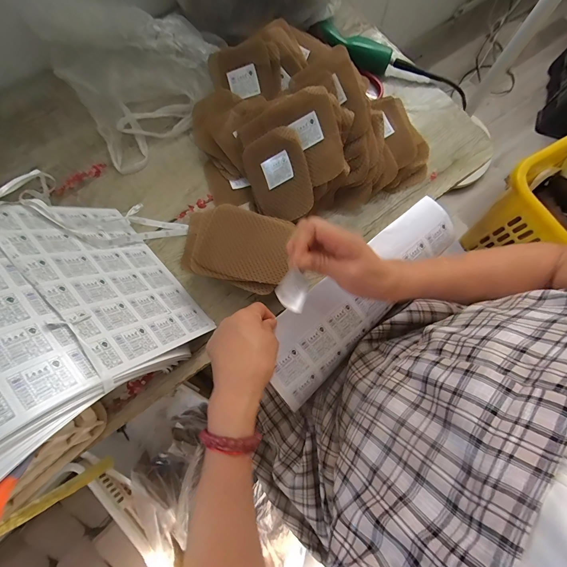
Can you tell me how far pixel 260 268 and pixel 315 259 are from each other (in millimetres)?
113

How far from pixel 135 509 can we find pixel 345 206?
2.690 feet

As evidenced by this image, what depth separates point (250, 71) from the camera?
1.559 feet

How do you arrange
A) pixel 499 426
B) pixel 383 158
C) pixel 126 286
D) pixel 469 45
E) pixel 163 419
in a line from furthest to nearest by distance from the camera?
pixel 469 45, pixel 163 419, pixel 383 158, pixel 126 286, pixel 499 426

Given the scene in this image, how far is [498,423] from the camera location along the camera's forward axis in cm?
18.9

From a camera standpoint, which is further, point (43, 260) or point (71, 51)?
point (71, 51)

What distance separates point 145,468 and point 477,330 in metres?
0.734

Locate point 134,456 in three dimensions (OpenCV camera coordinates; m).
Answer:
(-0.410, 0.475, 0.848)

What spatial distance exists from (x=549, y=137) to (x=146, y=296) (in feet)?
5.109

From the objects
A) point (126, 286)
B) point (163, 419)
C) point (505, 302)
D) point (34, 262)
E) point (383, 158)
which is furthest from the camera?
point (163, 419)

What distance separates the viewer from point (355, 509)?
21.5 cm

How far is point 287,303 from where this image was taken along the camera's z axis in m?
0.319

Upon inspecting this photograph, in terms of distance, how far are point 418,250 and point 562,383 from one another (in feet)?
0.848

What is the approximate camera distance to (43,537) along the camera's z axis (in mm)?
731

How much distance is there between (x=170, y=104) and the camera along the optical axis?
0.518 meters

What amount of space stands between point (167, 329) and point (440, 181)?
479mm

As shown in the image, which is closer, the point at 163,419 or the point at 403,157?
the point at 403,157

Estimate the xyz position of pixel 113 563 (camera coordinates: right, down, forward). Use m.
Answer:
(-0.397, 0.653, 0.719)

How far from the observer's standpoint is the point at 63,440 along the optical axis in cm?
34.6

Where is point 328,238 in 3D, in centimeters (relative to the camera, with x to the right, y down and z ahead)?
(4.6, -4.6, 31.3)

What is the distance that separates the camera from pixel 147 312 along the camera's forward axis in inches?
15.04

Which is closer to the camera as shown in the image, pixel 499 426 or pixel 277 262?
pixel 499 426

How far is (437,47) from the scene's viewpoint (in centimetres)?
126.5
